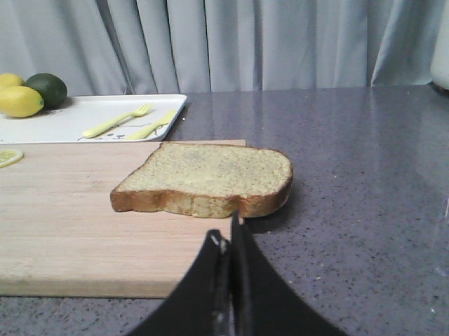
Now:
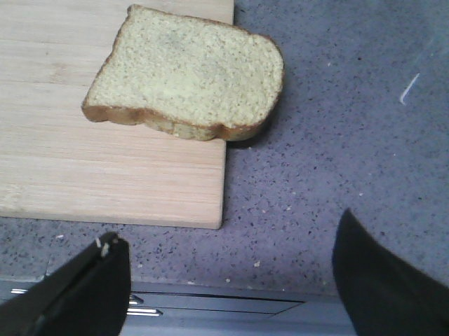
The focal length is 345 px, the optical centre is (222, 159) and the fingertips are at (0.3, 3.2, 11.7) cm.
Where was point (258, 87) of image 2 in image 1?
[269, 175]
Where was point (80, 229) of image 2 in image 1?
[84, 305]
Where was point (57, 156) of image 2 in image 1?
[79, 236]
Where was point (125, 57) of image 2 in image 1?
[154, 166]
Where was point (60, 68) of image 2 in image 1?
[97, 184]
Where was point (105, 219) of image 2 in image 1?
[114, 286]
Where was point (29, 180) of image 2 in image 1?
[45, 254]
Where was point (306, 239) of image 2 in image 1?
[344, 305]
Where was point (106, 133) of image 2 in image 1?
[129, 218]
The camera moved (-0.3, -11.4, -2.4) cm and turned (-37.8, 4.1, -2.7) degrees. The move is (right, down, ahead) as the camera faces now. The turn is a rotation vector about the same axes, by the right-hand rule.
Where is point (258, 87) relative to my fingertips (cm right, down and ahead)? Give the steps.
In image 1: (269, 175)
Lens distortion: small
With the camera's turn undone = (269, 175) rotated by (37.8, -4.1, 2.7) degrees = (256, -81)
Disparity in y = -81 - 87 = -168 px
Pixels from centre = -81 - 159 = -240 px
Depth = (focal length * move down - pixels from centre * move ahead) / disparity = (345 * (-11.4) - (-240) * (-2.4)) / (-168) = (-3933 - 576) / (-168) = -4509 / (-168) = 26.8 cm
Right of the camera = (x - centre x) * depth / focal length = (258 - 222) * 26.8 / 345 = 2.8 cm
Down from the camera = (y - centre y) * depth / focal length = (87 - 159) * 26.8 / 345 = -5.6 cm
Offset = (right, down, depth) - fingertips = (2.8, -5.6, 26.8) - (0.3, 3.2, 11.7) = (2.5, -8.8, 15.1) cm
Between the fingers? no
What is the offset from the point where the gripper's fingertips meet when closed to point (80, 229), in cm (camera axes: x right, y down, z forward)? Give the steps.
In image 1: (84, 305)
Lens distortion: small
With the camera's turn undone = (84, 305) rotated by (37.8, -4.1, 2.7) degrees = (59, 61)
Disparity in y = 61 - 229 = -168 px
Pixels from centre = 61 - 159 = -98 px
Depth = (focal length * move down - pixels from centre * move ahead) / disparity = (345 * (-11.4) - (-98) * (-2.4)) / (-168) = (-3933 - 235.2) / (-168) = -4168.2 / (-168) = 24.8 cm
Right of the camera = (x - centre x) * depth / focal length = (80 - 222) * 24.8 / 345 = -10.2 cm
Down from the camera = (y - centre y) * depth / focal length = (229 - 159) * 24.8 / 345 = 5.0 cm
Offset = (right, down, depth) - fingertips = (-10.2, 5.0, 24.8) - (0.3, 3.2, 11.7) = (-10.5, 1.8, 13.1) cm
Between the fingers? no
